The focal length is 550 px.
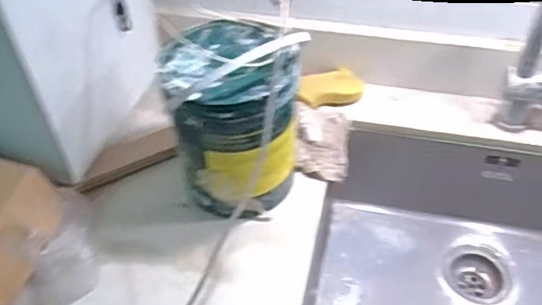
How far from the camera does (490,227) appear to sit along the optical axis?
104.2 centimetres

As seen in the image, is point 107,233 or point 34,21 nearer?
point 34,21

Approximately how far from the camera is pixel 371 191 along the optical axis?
1074mm

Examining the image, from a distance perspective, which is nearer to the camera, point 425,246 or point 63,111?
point 63,111

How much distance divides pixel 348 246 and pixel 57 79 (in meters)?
0.57

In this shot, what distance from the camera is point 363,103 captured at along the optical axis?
940 millimetres

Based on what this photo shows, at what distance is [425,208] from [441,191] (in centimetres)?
4.6

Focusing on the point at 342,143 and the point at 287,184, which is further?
the point at 342,143

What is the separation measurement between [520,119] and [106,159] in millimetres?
644

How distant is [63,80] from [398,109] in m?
0.53

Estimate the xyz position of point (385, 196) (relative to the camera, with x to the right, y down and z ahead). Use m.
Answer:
(0.223, 0.086, 1.075)

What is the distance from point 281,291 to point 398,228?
39.8 centimetres

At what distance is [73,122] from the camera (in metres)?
0.77

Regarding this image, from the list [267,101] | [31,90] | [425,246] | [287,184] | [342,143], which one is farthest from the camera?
[425,246]

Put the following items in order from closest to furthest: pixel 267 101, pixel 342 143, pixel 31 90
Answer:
pixel 267 101 → pixel 31 90 → pixel 342 143

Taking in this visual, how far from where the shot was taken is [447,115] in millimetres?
908

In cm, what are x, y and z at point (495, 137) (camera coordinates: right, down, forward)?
(35.6, -2.4, 87.1)

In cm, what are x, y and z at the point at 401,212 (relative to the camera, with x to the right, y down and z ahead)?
(25.2, 11.6, 106.2)

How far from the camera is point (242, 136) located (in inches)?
26.02

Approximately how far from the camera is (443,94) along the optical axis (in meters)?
0.96

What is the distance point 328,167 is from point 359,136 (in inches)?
9.57

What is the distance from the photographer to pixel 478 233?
1034 millimetres

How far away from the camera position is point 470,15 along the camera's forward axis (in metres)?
0.85
